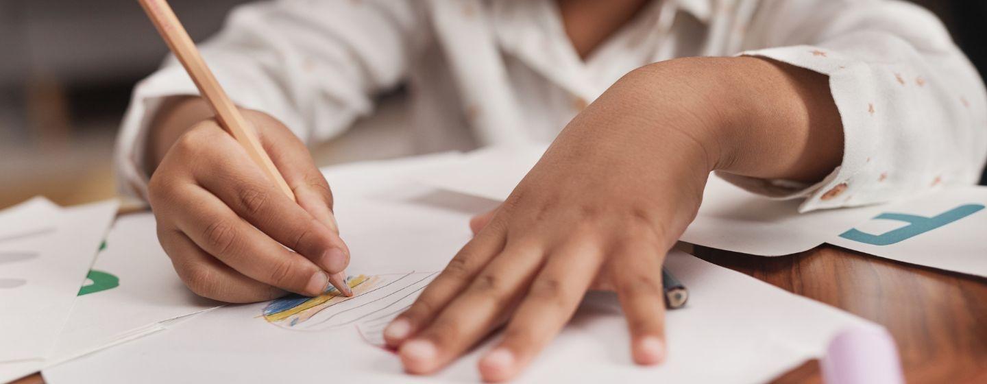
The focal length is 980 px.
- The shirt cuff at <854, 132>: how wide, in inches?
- 2.8 in
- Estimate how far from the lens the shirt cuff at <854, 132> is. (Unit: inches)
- 17.0 in
